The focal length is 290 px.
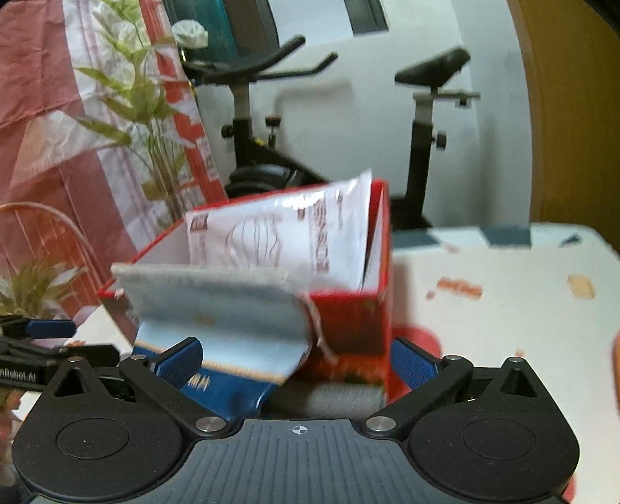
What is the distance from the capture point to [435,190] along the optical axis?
106.5 centimetres

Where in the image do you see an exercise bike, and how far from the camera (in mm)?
(263, 155), 934 mm

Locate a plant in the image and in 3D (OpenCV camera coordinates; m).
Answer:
[143,116], at (-0.404, -0.409, 0.607)

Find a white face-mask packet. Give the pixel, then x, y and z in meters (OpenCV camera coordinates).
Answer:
(279, 240), at (-0.021, -0.039, 0.365)

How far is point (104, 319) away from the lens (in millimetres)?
487

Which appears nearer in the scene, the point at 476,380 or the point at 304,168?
the point at 476,380

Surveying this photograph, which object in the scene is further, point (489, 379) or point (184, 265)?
point (184, 265)

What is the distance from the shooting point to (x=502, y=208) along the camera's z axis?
0.739 m

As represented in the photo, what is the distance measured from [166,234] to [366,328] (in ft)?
1.094

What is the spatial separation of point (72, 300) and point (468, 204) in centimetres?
136.2

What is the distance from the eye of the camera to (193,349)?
0.120 metres

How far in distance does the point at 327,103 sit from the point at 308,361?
109.1 centimetres

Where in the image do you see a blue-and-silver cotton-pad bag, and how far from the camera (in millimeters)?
(228, 322), 202 millimeters

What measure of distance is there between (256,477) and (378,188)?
35.1 centimetres

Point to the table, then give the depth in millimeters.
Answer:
[503,310], 272 millimeters

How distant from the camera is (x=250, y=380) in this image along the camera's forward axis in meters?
0.173

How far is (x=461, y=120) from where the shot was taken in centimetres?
86.8

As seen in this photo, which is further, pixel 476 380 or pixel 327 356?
pixel 327 356

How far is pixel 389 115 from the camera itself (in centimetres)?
95.9

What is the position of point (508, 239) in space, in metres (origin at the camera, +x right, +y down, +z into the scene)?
(0.351, -0.054, 0.384)

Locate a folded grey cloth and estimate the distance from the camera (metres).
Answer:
[341, 399], 0.205 metres

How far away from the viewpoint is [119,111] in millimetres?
540

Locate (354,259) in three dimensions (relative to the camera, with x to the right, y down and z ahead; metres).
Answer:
(0.067, -0.014, 0.329)
